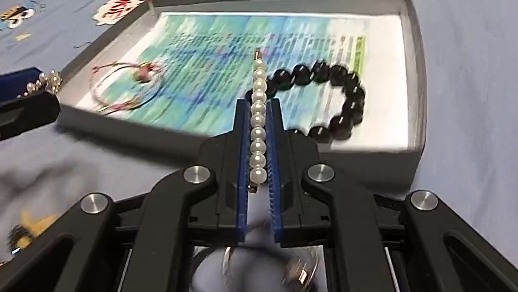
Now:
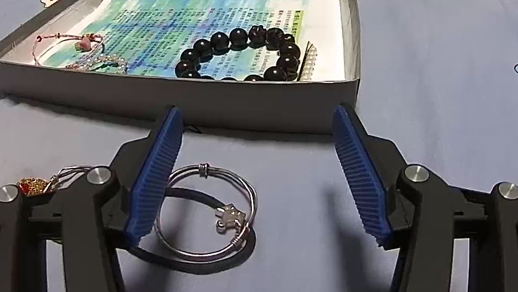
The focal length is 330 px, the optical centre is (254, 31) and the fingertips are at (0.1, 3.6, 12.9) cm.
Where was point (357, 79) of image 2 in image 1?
[422, 144]
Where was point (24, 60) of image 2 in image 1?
[82, 93]
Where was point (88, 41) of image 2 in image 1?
[146, 71]
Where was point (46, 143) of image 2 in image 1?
[111, 186]
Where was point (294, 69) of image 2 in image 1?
[359, 114]
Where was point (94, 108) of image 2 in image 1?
[157, 150]
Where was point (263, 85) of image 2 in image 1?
[330, 153]
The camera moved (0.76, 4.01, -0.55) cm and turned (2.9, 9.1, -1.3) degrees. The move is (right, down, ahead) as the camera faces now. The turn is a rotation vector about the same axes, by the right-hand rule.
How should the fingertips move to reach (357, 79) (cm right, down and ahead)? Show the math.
Match in image 1: (422, 144)
Lens distortion: too large to triangulate
Depth ≈ 14.5 cm
Right of the camera ≈ 4.7 cm
Down from the camera ≈ 2.2 cm
From the fingertips = (right, down, depth) - fingertips = (4.7, 2.2, 14.5) - (0.1, 3.6, 12.9) = (4.6, -1.4, 1.6) cm
Between the fingers? no
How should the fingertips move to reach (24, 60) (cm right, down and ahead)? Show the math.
Match in image 1: (82, 93)
Lens distortion: large, but it has little effect on this depth
Corrected for the turn = (82, 93) rotated by (-2.9, -9.1, 1.3) degrees = (4, 113)
Disparity in y = 113 - 60 = 53 px
Pixels from centre = 113 - 31 = 82 px
Depth = (focal length · move down - pixels from centre · move ahead) / disparity = (330 · 4.01 - 82 · (-0.55)) / 53 = (1323.3 - (-45.1)) / 53 = 1368.4 / 53 = 25.8 cm
Right of the camera ≈ -22.1 cm
Down from the camera ≈ 2.8 cm
From the fingertips = (right, down, depth) - fingertips = (-22.1, 2.8, 25.8) - (0.1, 3.6, 12.9) = (-22.2, -0.8, 12.9) cm
Between the fingers? no
